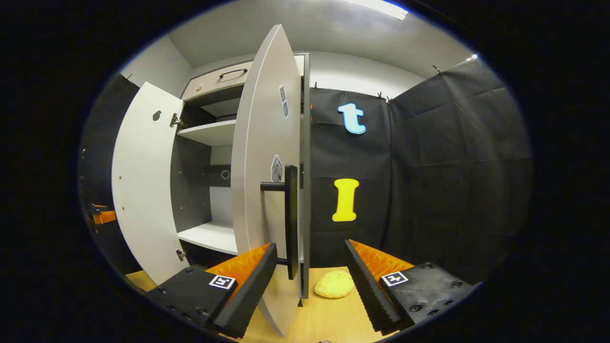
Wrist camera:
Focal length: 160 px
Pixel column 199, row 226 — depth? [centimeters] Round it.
51 cm
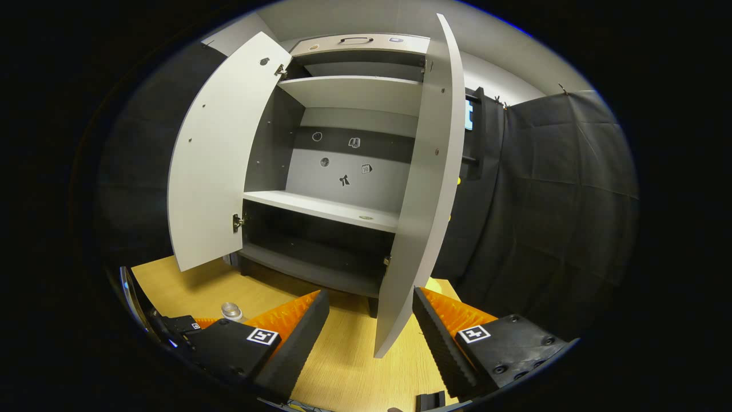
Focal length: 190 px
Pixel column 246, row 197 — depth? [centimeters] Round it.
46 cm
